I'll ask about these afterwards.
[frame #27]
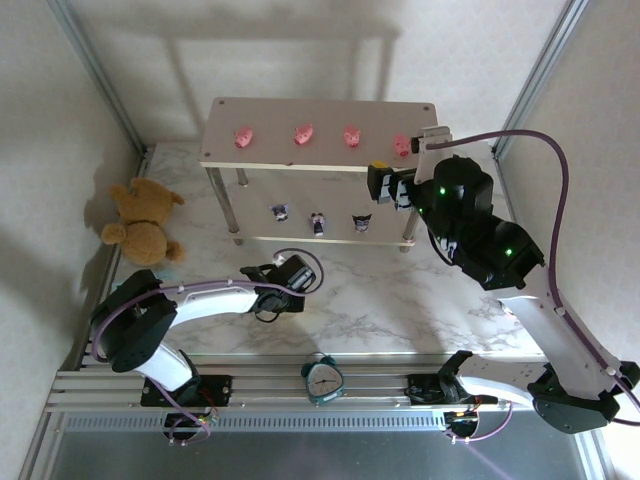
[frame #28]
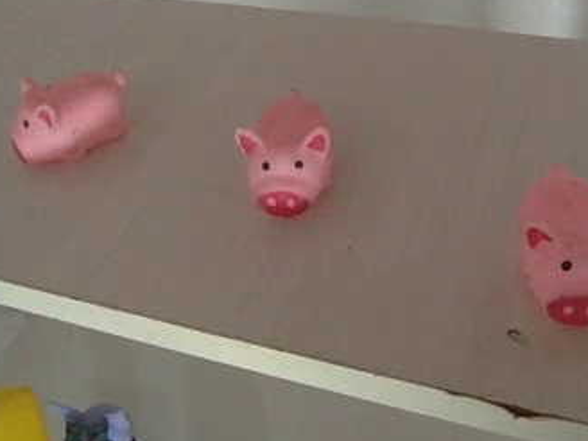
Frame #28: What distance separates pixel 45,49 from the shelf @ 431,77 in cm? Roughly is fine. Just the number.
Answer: 20
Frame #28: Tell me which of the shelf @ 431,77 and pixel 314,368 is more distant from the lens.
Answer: shelf @ 431,77
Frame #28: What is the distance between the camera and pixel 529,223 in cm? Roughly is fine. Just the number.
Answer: 20
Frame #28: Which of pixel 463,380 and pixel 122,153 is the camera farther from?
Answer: pixel 122,153
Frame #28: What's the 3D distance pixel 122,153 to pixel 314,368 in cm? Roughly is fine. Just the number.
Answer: 13
